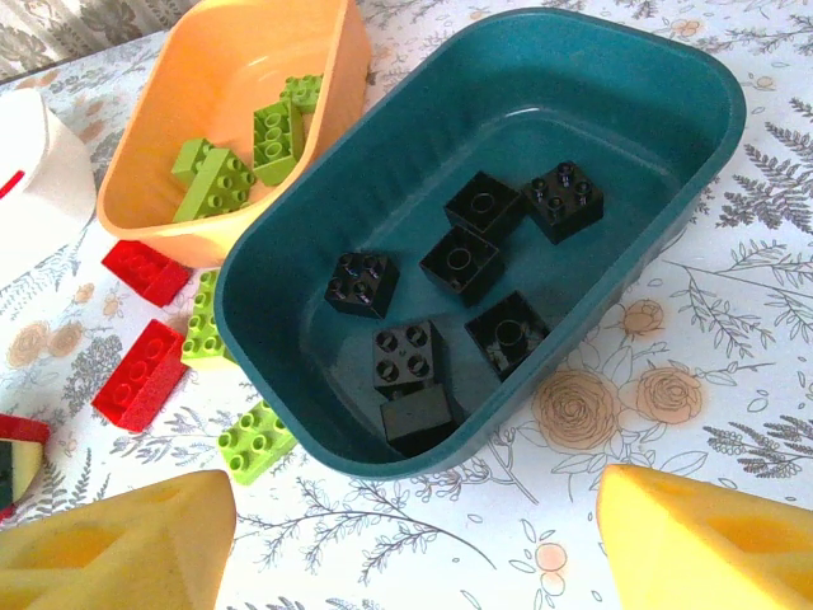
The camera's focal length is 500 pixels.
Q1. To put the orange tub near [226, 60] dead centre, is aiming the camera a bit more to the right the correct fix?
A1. no

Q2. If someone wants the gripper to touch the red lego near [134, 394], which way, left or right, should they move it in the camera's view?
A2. left

